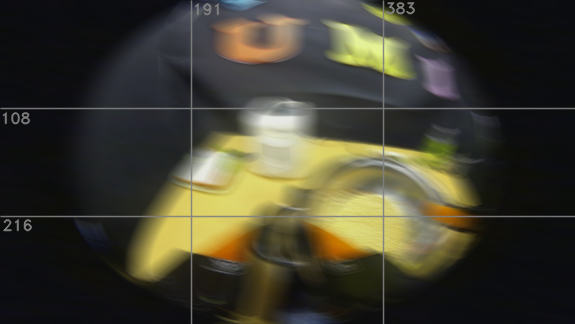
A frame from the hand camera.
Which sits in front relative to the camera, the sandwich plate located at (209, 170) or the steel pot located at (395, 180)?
The nearer one is the steel pot.
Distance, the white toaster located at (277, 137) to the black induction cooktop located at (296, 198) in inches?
Around 5 inches, point to point.
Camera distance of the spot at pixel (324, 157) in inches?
Approximately 17 inches.
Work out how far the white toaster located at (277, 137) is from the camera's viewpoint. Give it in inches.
It's about 11 inches away.
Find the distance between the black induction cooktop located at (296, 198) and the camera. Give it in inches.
The black induction cooktop located at (296, 198) sits about 10 inches away.
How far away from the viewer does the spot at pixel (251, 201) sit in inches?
11 inches, roughly.
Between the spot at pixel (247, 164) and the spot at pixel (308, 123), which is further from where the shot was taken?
The farther one is the spot at pixel (308, 123).
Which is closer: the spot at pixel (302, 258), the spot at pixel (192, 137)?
That's the spot at pixel (302, 258).
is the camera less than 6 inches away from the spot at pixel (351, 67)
no
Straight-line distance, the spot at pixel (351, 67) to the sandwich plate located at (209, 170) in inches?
Close to 25 inches.
